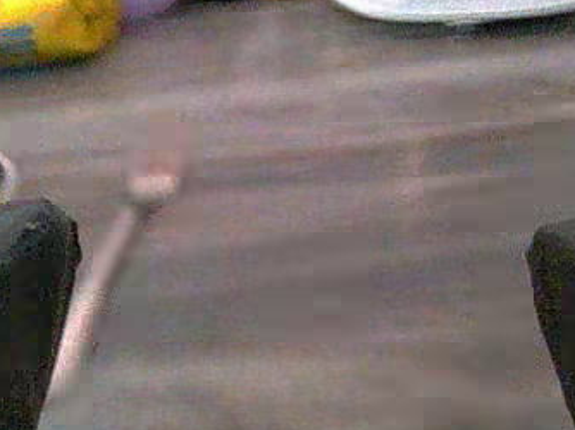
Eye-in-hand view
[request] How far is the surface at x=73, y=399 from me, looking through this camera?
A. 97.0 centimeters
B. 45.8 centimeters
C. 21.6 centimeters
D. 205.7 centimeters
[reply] C.
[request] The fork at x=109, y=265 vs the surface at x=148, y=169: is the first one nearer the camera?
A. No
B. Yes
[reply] B.
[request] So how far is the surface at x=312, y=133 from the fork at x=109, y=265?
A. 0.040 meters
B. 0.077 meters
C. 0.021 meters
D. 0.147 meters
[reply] D.
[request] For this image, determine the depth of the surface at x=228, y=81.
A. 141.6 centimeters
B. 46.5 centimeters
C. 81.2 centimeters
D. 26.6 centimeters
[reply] B.
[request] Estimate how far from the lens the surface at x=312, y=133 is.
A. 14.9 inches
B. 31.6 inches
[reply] A.
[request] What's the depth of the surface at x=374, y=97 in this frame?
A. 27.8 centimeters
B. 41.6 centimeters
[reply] B.
